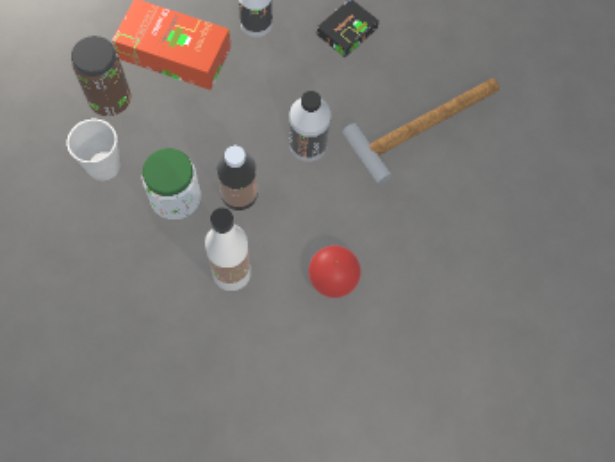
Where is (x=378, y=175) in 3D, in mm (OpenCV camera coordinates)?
(116, -91, 1318)

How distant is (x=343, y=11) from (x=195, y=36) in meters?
0.27

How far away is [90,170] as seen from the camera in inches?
50.20

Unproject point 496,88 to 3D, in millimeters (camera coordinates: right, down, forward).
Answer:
(326, -246, 1387)

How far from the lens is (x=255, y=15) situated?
137.4cm

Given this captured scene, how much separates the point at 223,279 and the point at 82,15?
585 millimetres

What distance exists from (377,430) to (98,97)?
0.68 meters

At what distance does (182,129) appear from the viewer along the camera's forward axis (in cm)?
136.4

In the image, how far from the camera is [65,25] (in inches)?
56.34

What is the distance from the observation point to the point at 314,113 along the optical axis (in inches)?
48.56

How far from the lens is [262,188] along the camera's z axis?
1330 mm

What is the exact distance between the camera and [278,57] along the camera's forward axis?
1.42m

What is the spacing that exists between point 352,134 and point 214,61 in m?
0.26

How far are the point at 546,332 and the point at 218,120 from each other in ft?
2.08

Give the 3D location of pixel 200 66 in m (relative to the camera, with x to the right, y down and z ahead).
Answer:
(-0.179, -0.275, 1.343)

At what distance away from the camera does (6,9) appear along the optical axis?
1439mm

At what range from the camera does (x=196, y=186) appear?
126.2 centimetres
